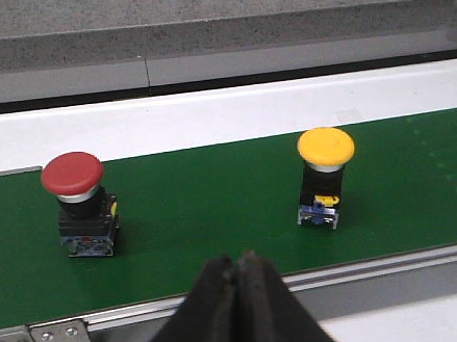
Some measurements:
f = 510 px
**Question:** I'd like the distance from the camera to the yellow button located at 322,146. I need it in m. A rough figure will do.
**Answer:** 0.34 m.

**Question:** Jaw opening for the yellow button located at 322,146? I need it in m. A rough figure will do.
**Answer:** 0.04 m.

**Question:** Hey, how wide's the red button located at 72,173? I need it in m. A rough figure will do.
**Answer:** 0.04 m.

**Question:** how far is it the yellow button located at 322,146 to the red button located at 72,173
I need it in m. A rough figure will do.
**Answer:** 0.16 m.

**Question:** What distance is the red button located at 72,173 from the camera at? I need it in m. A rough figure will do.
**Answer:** 0.33 m.

